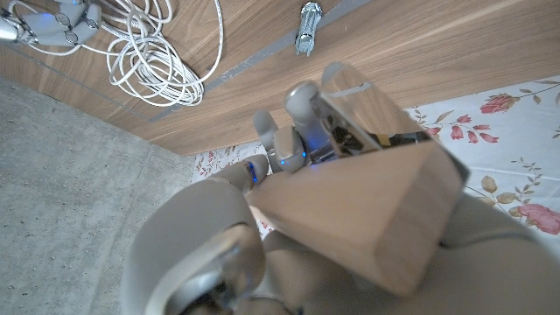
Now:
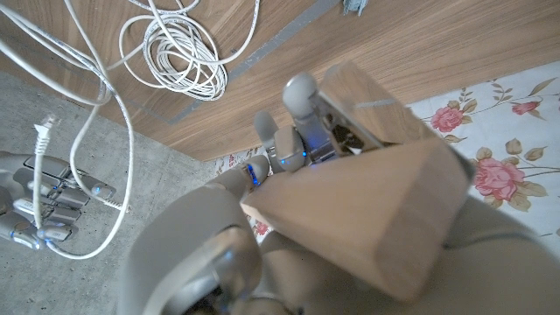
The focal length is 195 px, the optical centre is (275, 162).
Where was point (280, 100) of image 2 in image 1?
[252, 109]
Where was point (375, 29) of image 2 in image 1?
[323, 64]
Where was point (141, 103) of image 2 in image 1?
[121, 102]
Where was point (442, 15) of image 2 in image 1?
[370, 60]
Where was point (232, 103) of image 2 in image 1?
[209, 108]
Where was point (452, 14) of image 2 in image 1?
[377, 60]
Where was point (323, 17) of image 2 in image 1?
[282, 52]
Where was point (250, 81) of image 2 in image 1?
[225, 92]
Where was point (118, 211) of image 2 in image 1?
[98, 203]
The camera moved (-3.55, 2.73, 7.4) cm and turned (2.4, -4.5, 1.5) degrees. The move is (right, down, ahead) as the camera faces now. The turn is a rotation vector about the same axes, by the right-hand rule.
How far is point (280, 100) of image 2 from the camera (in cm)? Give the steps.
Match in image 1: (252, 109)
Lens distortion: small
With the camera's turn undone = (252, 109) rotated by (-2.4, 4.5, -1.5) degrees = (266, 118)
Shift in y = 118 - 100 = 18 px
Pixels from centre = 118 - 162 = -44 px
Depth = (focal length * move down - pixels from centre * move ahead) / shift = (195 * 2.73 - (-44) * 7.4) / 18 = (532.35 - (-325.6)) / 18 = 857.95 / 18 = 47.7 cm
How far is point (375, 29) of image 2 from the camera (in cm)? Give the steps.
Match in image 1: (323, 64)
Lens distortion: small, but non-square pixels can throw off triangulation
Depth ~ 29.8 cm
